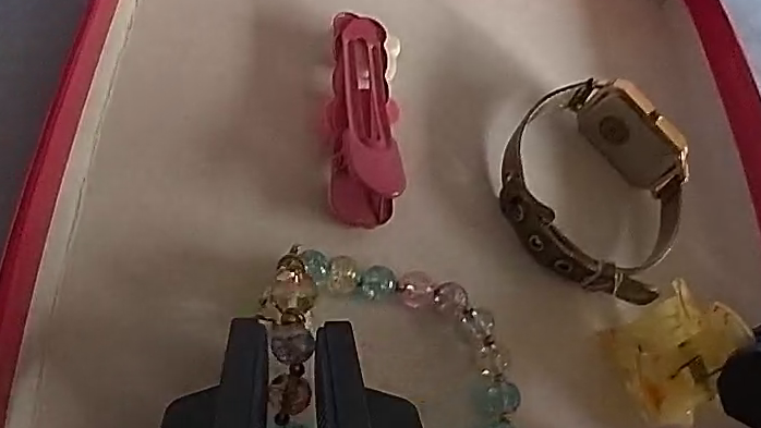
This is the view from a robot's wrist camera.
1. Swinging the camera right or left would put the watch closer to the centre of view. Which is it?
right
2. If the camera image were flipped horizontally, on which side of the red clip would the watch appear, left or right?
left
